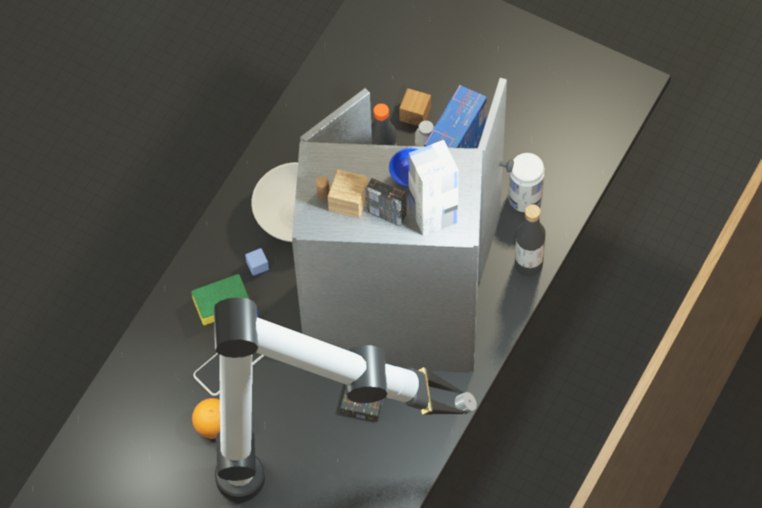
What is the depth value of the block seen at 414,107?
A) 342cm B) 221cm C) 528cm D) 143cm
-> C) 528cm
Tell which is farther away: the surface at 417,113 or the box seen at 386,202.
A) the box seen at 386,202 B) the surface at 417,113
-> B) the surface at 417,113
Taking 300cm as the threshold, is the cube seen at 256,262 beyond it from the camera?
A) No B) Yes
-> B) Yes
